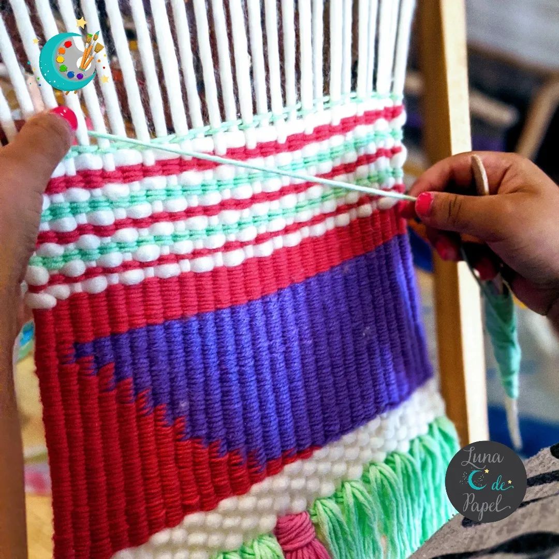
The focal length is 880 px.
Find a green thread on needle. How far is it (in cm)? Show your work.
Location: (255, 168)
Endpoints: (87, 132), (413, 200)
Apparent size = sqrt((413 - 87)^2 + (200 - 132)^2) = 333 px
True size ≈ 18.4 cm
Distance = focal length * true size / apparent size = 880 * 18.4 / 333 = 48.6 cm
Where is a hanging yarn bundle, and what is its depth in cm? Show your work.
Location: (500, 325)
Endpoints: (475, 155), (519, 447)
Apparent size = sqrt((519 - 475)^2 + (447 - 155)^2) = 295 px
True size ≈ 20.1 cm
Distance = focal length * true size / apparent size = 880 * 20.1 / 295 = 60.0 cm
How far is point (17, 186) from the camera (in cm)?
42.3
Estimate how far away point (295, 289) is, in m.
0.52
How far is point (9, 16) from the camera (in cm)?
43.4
